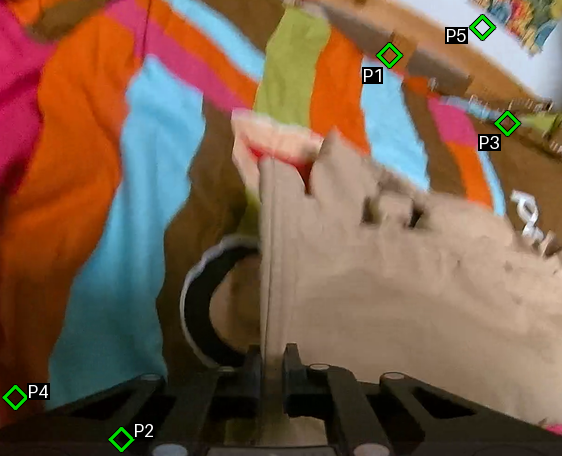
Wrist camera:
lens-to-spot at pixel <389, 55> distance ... 21.5 in
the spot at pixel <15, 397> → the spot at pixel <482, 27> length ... 33.1 in
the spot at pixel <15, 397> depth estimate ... 3.3 in
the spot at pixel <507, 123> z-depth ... 21.9 in
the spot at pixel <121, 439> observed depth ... 2.2 in
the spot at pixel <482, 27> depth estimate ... 21.3 in
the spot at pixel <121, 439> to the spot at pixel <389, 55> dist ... 25.5 in
